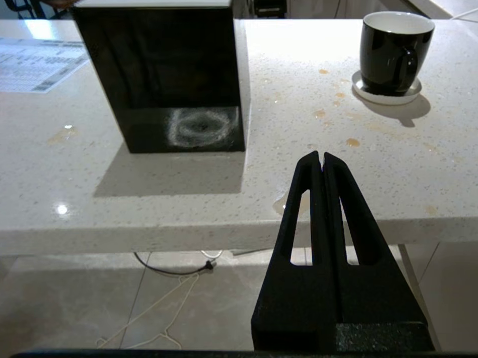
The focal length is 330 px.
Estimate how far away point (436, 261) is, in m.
1.00
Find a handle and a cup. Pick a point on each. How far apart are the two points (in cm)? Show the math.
Handle: at (405, 72), depth ≈ 43.8 cm
Cup: at (396, 31), depth ≈ 42.3 cm
Difference in the image plane ≈ 5.1 cm
Depth difference = 43.8 - 42.3 = 1.5 cm
Straight-line distance = sqrt(difference in the image plane^2 + depth difference^2) = sqrt(5.1^2 + 1.5^2) = 5.3 cm
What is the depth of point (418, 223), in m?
0.32
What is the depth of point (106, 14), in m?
0.28
